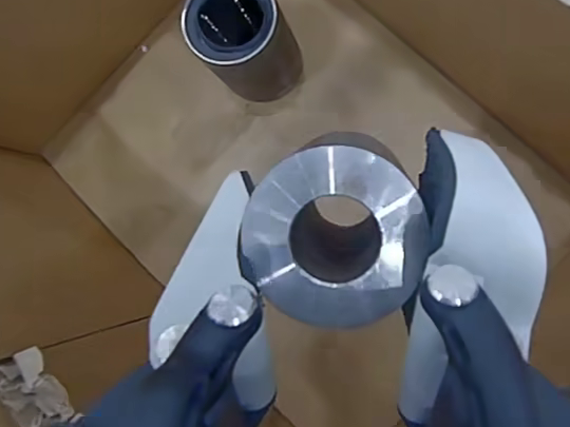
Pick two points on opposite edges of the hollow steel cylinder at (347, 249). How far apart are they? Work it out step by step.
Real size ≈ 3.7 cm
Opposite edges: (271, 169), (401, 306)
Size in the image = sqrt((401 - 271)^2 + (306 - 169)^2) = 189 px
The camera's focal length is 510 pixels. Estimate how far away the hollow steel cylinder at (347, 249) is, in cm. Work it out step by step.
Depth = focal length * real size / size in the image = 510 * 3.7 / 189 = 10.0 cm
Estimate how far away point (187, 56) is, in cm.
33.2
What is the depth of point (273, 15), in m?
0.252
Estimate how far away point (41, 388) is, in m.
0.176
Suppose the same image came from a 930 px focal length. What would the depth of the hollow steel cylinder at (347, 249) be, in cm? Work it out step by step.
Depth = focal length * real size / size in the image = 930 * 3.7 / 189 = 18.2 cm
